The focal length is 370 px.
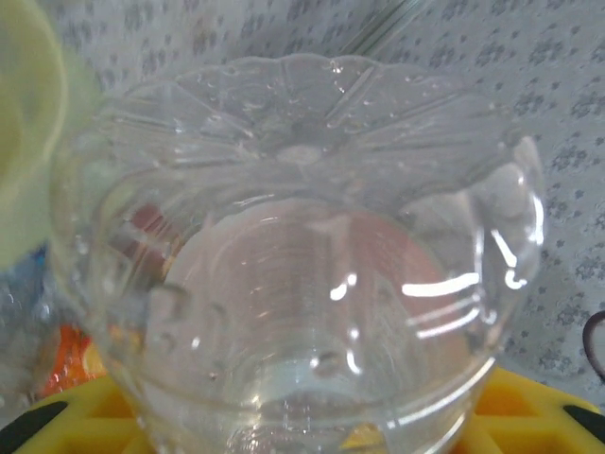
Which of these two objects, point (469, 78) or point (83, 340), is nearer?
point (83, 340)

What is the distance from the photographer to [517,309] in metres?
0.670

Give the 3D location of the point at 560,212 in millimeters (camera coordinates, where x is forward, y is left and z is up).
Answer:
(624, -430, 26)

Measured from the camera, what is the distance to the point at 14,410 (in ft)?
1.099

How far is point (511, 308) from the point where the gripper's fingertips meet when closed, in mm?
695

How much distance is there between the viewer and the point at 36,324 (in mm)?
379

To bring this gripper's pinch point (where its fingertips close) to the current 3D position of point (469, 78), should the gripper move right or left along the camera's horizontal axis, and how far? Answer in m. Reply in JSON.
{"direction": "right", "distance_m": 0.302}

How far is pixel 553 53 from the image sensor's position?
614 mm

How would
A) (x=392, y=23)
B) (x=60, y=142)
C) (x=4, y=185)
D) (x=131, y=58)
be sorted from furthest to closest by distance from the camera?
(x=392, y=23)
(x=131, y=58)
(x=60, y=142)
(x=4, y=185)

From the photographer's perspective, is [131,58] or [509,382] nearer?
[509,382]

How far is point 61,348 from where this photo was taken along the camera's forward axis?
333 mm

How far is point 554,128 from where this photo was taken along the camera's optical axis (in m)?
0.620

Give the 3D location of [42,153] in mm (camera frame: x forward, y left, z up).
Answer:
(155, 112, 31)

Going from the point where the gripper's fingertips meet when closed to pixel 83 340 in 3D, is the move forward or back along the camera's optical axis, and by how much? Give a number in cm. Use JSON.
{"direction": "forward", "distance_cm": 25.6}

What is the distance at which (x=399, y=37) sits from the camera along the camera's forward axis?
75.5 centimetres

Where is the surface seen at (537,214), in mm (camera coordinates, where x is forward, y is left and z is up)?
(636, -399, 23)

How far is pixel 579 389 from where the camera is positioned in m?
0.620

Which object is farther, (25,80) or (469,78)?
(469,78)

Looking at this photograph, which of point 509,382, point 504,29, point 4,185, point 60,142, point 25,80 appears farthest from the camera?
point 504,29

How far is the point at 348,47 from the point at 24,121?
0.740 metres

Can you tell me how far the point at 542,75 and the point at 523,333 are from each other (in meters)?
0.454

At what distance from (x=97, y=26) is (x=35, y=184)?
47.0 centimetres

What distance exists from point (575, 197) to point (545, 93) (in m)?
0.183

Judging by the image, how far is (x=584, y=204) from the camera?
0.605 metres

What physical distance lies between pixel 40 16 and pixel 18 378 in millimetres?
326

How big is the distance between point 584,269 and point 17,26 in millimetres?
764

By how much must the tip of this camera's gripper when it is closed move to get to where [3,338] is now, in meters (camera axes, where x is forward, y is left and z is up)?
(0.262, 0.295, -0.072)
